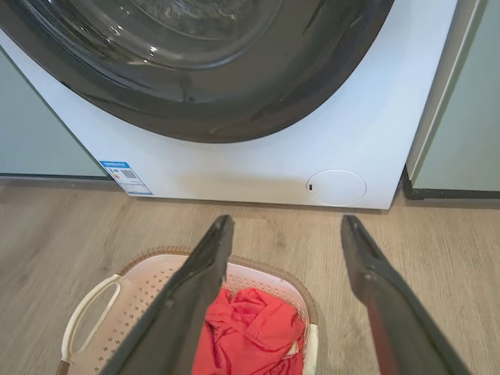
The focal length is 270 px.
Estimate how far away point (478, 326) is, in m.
0.424
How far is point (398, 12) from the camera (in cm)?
27.2
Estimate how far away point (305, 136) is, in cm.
41.7
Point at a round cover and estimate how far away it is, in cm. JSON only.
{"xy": [336, 188], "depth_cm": 51.6}
